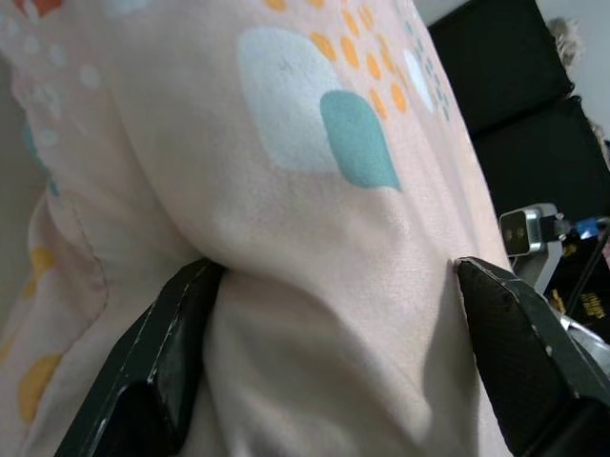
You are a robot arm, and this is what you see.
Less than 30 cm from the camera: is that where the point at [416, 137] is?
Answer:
Yes.
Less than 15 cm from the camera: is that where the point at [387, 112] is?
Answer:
Yes.
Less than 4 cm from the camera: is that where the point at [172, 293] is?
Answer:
No.
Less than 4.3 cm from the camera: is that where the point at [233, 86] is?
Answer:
No.
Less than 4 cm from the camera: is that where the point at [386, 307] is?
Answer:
No.
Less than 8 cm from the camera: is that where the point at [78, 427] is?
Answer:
Yes.
